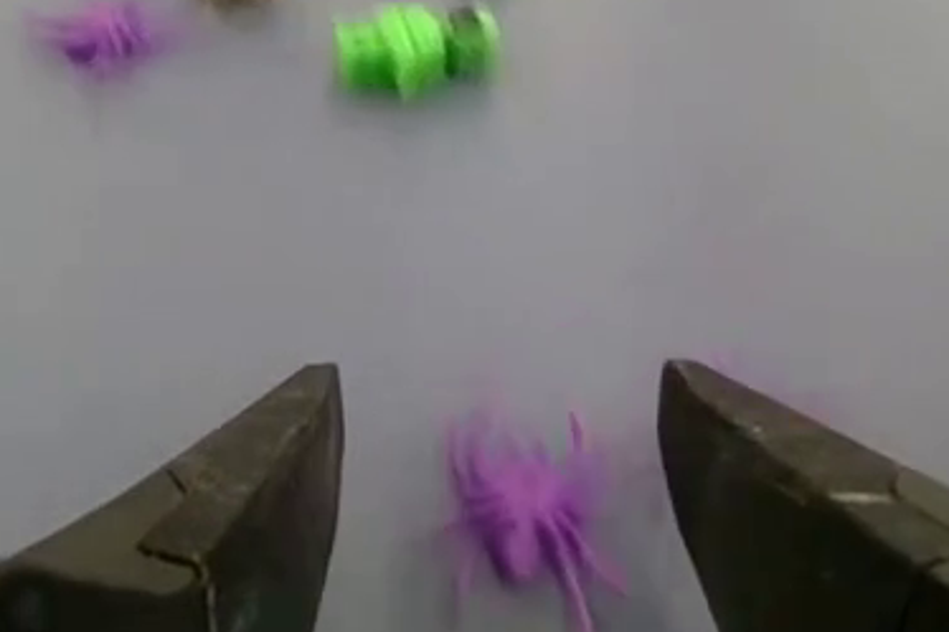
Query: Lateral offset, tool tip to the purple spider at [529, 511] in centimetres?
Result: Something like 0.5 cm to the right.
